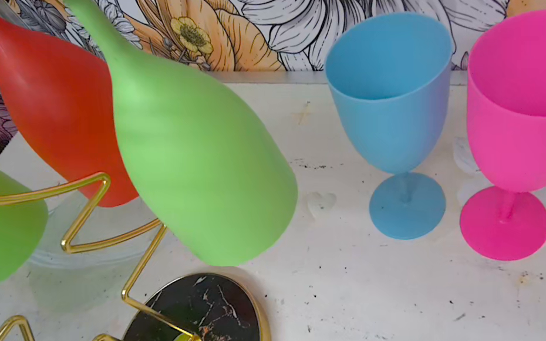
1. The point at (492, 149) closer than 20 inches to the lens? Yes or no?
Yes.
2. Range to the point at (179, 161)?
7.8 inches.
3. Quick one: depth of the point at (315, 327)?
13.6 inches.
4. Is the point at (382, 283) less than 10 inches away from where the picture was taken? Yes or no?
No.
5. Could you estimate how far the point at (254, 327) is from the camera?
13.6 inches.
